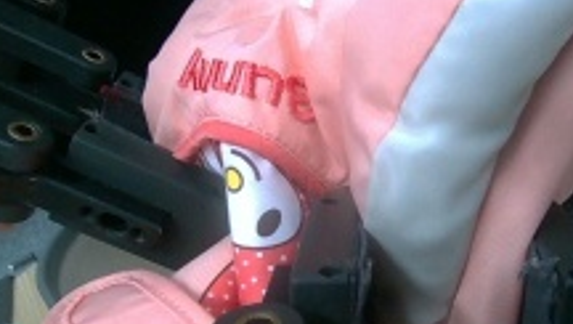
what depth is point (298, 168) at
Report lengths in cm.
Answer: 10.1
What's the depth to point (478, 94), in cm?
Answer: 7.3
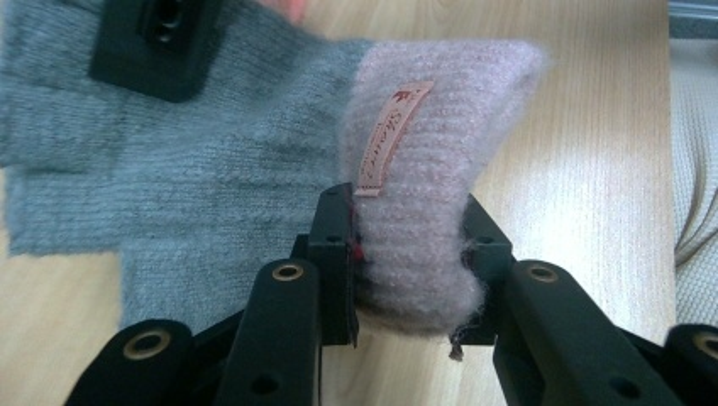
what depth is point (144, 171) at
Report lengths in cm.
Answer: 13.4
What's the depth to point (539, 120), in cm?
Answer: 19.8
